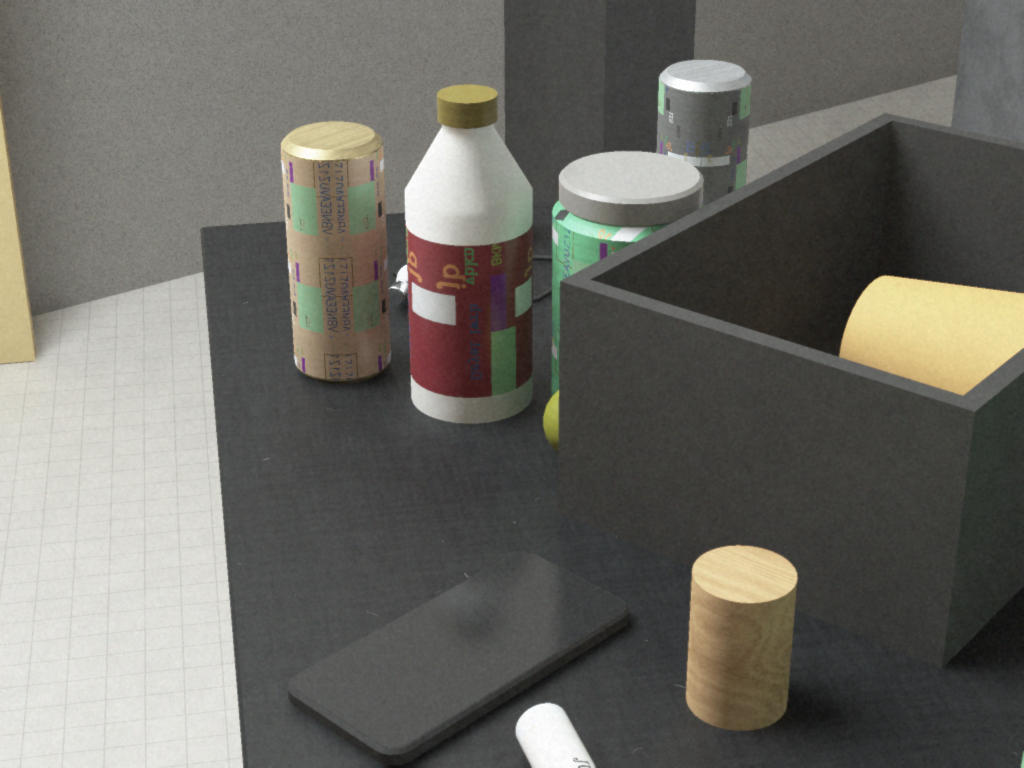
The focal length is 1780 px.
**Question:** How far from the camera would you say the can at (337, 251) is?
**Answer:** 0.928 m

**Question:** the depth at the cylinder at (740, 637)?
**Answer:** 0.679 m

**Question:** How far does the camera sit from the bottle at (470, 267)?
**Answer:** 0.887 m

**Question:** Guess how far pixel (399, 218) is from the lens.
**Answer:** 1.184 m

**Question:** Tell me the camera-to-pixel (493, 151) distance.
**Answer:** 0.881 m

